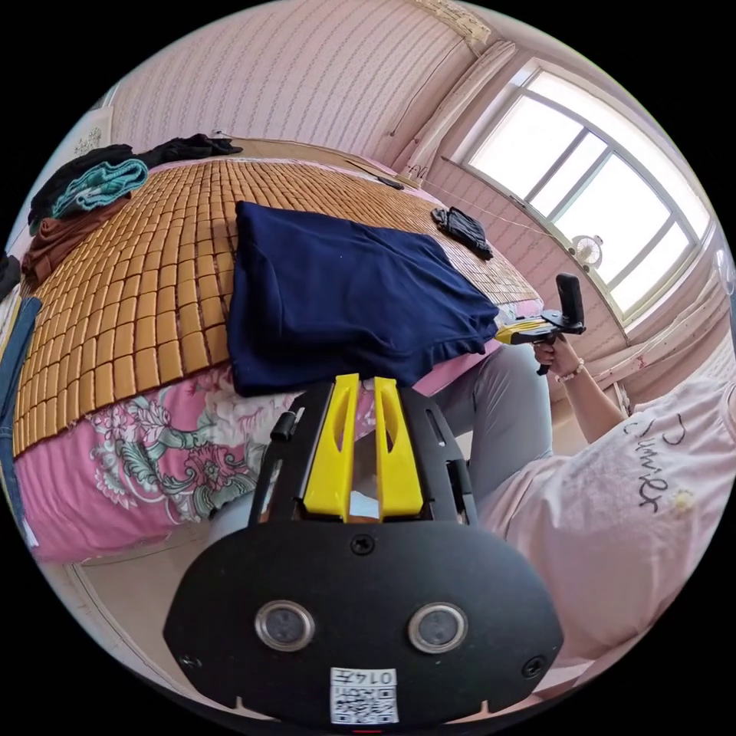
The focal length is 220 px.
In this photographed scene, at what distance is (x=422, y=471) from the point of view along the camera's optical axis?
7.1 cm

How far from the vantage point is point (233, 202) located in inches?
12.97

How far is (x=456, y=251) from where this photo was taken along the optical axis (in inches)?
27.97

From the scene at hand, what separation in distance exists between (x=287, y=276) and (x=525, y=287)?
1356 mm

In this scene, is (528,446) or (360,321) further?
(528,446)

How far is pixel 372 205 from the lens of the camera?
24.73 inches

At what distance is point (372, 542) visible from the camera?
4.6cm

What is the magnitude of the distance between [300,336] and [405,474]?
0.17 metres

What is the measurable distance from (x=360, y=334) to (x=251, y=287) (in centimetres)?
14.3

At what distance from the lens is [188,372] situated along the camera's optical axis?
0.17 meters

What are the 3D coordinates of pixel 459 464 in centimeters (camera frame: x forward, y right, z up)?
(7.3, 3.3, -3.4)

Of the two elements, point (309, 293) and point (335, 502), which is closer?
point (335, 502)

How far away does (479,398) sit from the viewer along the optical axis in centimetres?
58.8

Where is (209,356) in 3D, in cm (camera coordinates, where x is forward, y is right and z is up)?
(18.0, -16.2, 1.8)

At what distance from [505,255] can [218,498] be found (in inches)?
97.93

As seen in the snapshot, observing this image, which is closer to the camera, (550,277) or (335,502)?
(335,502)

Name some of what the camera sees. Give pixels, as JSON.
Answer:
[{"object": "bamboo-tile mat", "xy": [146, 284]}, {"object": "pink floral bedsheet", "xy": [153, 452]}]

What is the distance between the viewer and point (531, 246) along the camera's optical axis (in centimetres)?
146.7
